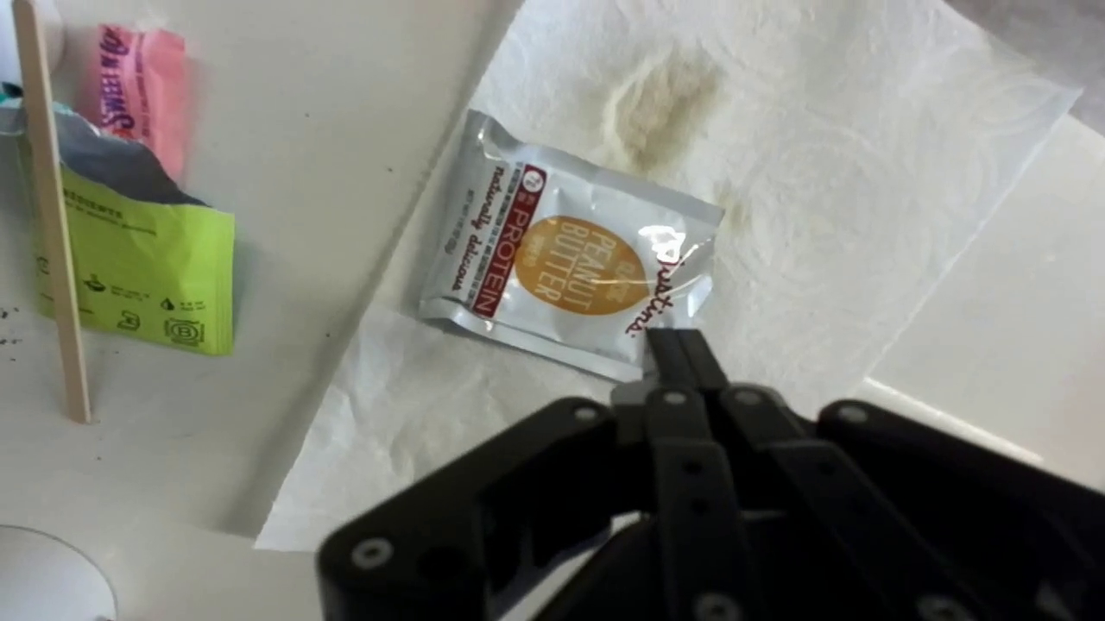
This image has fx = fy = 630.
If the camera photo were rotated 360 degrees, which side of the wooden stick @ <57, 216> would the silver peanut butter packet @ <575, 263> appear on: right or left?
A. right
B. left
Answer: A
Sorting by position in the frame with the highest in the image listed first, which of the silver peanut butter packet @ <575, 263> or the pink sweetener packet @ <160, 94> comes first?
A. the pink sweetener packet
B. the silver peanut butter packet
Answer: A
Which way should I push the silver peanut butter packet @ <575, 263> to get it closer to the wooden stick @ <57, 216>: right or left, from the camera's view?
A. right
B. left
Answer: B
